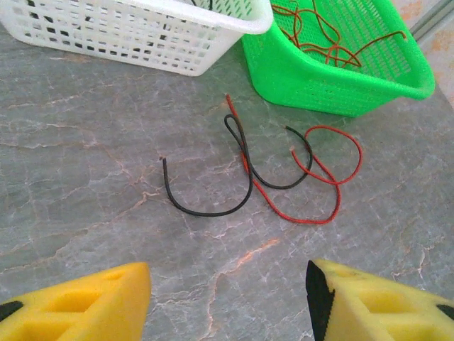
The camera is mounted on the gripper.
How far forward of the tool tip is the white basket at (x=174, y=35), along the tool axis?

Still 8.3 inches.

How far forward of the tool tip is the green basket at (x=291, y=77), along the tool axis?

Still 10.0 inches.

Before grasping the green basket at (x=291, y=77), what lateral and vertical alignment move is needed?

2.7 inches right and 1.2 inches up should do it.

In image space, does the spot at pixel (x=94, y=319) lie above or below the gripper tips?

In the 2D image, the spot at pixel (x=94, y=319) is below the gripper tips.

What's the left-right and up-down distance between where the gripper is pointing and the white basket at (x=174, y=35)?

Roughly 1.9 inches left and 2.9 inches up.

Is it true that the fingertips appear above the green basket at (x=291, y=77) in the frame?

No.

